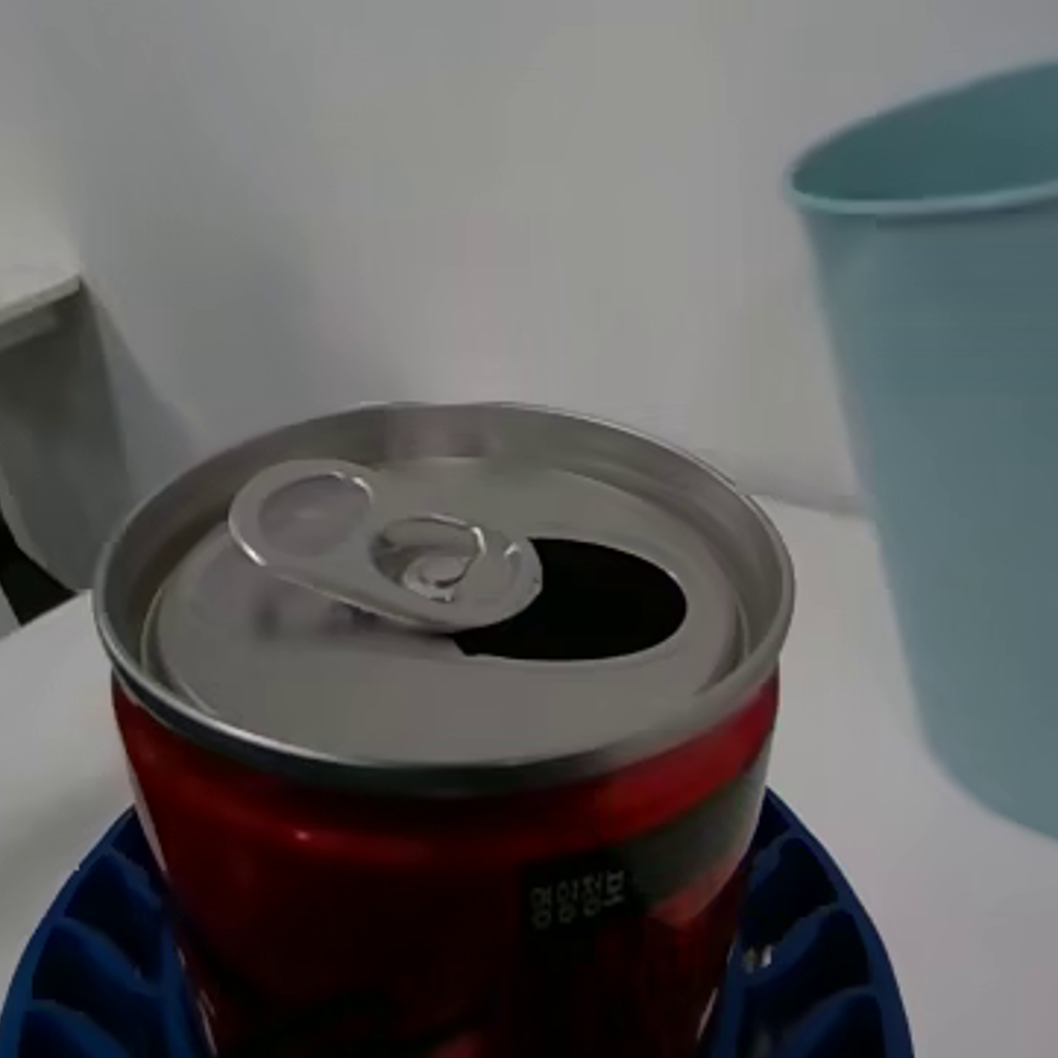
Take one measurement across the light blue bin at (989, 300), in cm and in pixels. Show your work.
Physical size ≈ 24.9 cm
Edges: (973, 86), (973, 786)
Size in pixels = 786 - 86 = 700 px
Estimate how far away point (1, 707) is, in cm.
70.3
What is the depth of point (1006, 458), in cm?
32.2
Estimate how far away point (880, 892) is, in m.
0.377
